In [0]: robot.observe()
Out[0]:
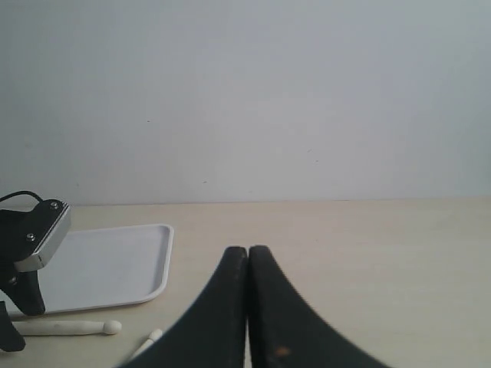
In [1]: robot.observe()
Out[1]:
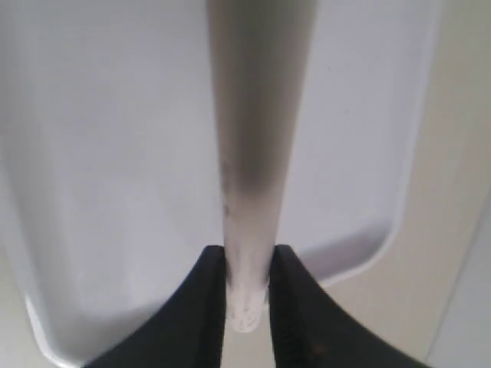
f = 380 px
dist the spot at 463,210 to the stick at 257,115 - 9 in
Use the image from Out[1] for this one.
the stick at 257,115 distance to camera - 5 in
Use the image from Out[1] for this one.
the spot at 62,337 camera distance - 6 in
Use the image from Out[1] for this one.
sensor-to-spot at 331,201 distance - 8 in
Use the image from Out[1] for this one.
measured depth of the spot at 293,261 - 4 in
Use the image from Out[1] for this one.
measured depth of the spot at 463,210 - 11 in
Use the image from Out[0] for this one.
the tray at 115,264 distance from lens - 21 in
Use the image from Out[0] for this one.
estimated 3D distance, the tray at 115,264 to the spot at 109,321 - 5 in
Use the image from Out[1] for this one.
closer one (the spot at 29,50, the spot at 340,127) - the spot at 29,50
